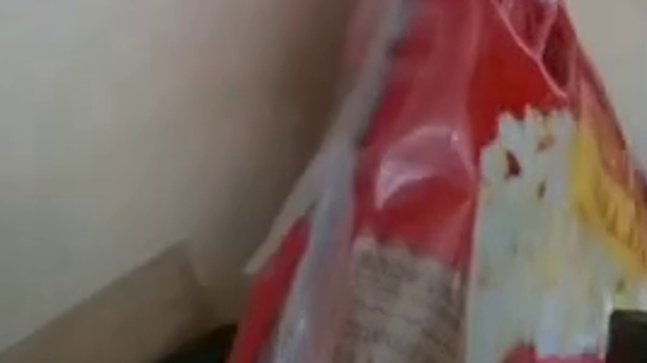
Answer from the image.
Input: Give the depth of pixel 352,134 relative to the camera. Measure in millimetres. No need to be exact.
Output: 93
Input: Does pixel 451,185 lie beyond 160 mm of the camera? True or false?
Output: false
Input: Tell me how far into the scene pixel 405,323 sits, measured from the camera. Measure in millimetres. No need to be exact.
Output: 92
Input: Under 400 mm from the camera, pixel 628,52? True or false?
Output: true
